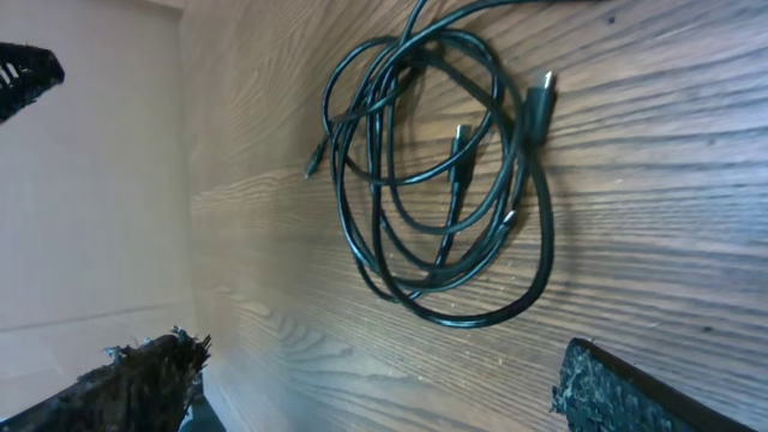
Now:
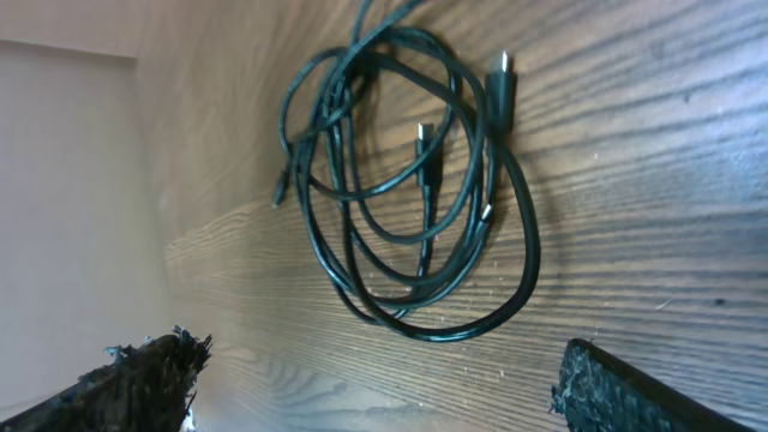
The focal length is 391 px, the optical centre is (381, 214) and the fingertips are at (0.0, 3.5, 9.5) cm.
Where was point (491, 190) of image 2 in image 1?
[516, 196]
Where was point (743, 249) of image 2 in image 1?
[737, 286]
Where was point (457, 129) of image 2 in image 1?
[493, 134]
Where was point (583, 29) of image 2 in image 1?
[627, 60]
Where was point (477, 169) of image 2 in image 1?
[506, 177]
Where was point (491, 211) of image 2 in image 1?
[513, 216]
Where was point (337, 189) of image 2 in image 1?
[371, 172]
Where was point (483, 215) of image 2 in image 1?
[505, 218]
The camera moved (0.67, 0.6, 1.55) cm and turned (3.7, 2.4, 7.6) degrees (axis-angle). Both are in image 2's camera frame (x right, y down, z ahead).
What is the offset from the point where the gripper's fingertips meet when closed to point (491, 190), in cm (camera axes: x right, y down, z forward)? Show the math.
In image 1: (516, 196)
Lens distortion: small
Corrected for the turn = (516, 196) rotated by (-3.7, -2.4, -7.6) degrees = (496, 205)
Disparity in y = 205 − 190 = 15 px
Pixels from centre = 205 − 214 = -9 px
Depth = (focal length × move down − pixels from centre × move ahead) ÷ disparity = (391 × 0.6 − (-9) × 1.55) ÷ 15 = (234.6 − (-13.95)) ÷ 15 = 248.55 ÷ 15 = 16.6 cm
Right of the camera = (x − centre x) × depth ÷ focal length = (491 − 381) × 16.6 ÷ 391 = 4.7 cm
Down from the camera = (y − centre y) × depth ÷ focal length = (190 − 214) × 16.6 ÷ 391 = -1.0 cm
From the fingertips = (right, down, depth) − fingertips = (4.7, -1.0, 16.6) − (0.0, 3.5, 9.5) = (4.7, -4.5, 7.1) cm
Between the fingers? no
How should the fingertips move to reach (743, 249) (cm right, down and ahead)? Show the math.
In image 1: (737, 286)
Lens distortion: small
Corrected for the turn = (737, 286) rotated by (-3.7, -2.4, -7.6) degrees = (719, 264)
Disparity in x = 719 − 743 = -24 px
Pixels from centre = 719 − 381 = 338 px
Depth = (focal length × move right − pixels from centre × move ahead) ÷ disparity = (391 × 0.67 − 338 × 1.55) ÷ (-24) = (261.97 − 523.9) ÷ (-24) = -261.93 ÷ (-24) = 10.9 cm
Right of the camera = (x − centre x) × depth ÷ focal length = (743 − 381) × 10.9 ÷ 391 = 10.1 cm
Down from the camera = (y − centre y) × depth ÷ focal length = (249 − 214) × 10.9 ÷ 391 = 1.0 cm
From the fingertips = (right, down, depth) − fingertips = (10.1, 1.0, 10.9) − (0.0, 3.5, 9.5) = (10.1, -2.5, 1.4) cm
Between the fingers? no
